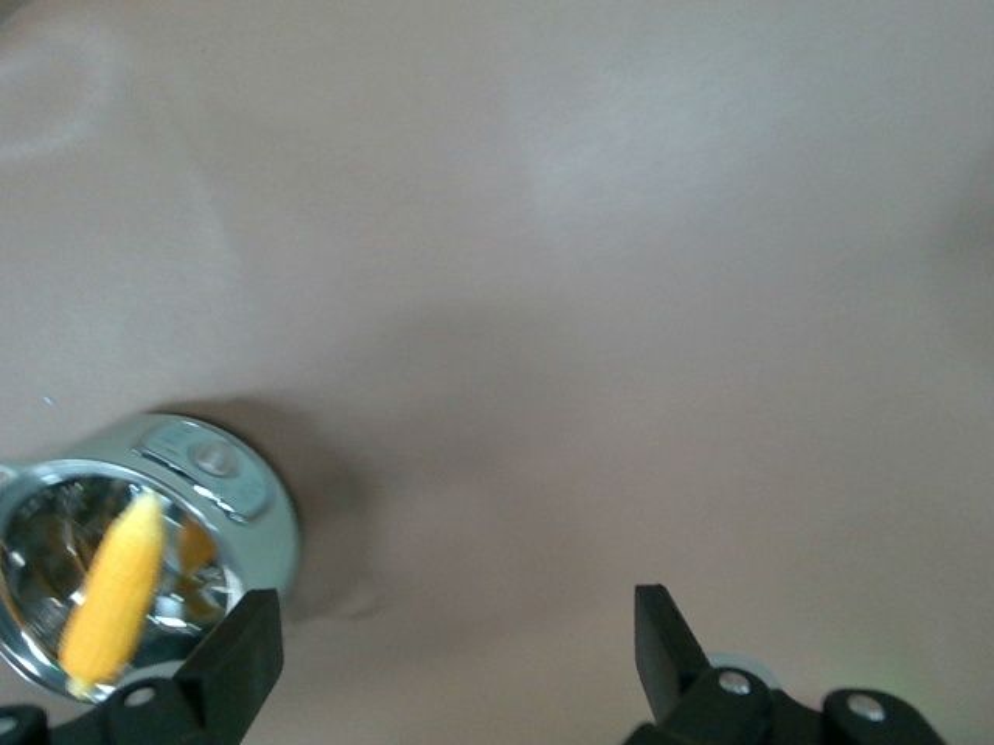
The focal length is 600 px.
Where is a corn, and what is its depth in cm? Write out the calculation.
Pixel: (98, 644)
Edge pixels: (85, 582), (147, 607)
Apparent size = sqrt((147 - 85)**2 + (607 - 582)**2) = 67 px
Physical size ~ 5.2 cm
Distance from the camera = focal length * physical size / apparent size = 600 * 5.2 / 67 = 46.6 cm
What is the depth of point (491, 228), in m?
0.54
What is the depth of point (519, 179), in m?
0.53
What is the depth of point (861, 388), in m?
0.56
